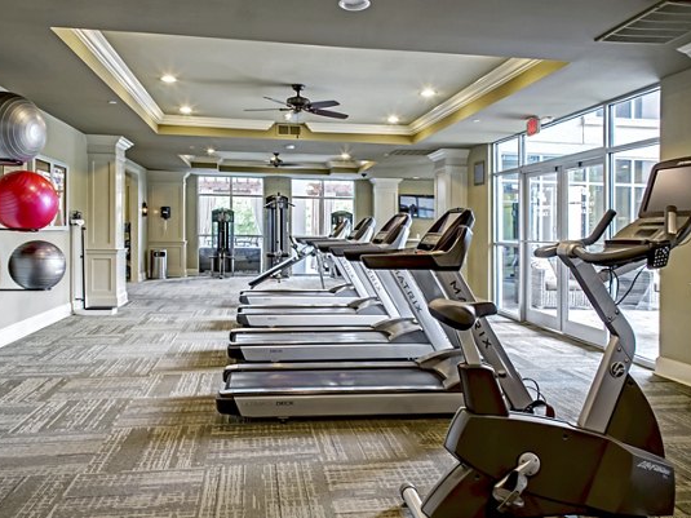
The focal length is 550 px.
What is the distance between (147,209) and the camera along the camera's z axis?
505 inches

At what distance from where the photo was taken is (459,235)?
8.44 feet

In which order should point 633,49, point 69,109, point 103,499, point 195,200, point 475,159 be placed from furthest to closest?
point 195,200 → point 475,159 → point 69,109 → point 633,49 → point 103,499

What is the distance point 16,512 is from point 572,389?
3.45 meters

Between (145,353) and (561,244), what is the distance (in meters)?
3.93

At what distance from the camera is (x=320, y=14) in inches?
132

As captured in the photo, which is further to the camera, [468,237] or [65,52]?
[65,52]

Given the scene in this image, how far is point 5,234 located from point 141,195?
22.7 ft

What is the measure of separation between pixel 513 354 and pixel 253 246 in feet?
32.8

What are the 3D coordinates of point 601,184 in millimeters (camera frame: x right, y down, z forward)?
(2549, -748, 5547)

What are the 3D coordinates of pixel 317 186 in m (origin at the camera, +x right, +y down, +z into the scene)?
(-0.76, -1.93, 14.59)

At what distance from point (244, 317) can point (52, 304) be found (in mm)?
2500

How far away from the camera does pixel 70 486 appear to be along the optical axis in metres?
2.36

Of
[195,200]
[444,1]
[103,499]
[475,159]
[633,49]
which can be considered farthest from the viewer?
[195,200]

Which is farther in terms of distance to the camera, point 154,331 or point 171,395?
point 154,331

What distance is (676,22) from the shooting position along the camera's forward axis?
3.35 meters

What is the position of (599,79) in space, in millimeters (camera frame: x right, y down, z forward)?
(2141, -1513, 4683)

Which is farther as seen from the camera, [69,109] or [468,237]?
[69,109]

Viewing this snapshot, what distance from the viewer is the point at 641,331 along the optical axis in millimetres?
5313

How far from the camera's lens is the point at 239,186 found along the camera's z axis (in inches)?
557

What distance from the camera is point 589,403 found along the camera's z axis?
2065mm

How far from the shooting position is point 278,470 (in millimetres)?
2558

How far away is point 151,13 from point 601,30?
2828mm
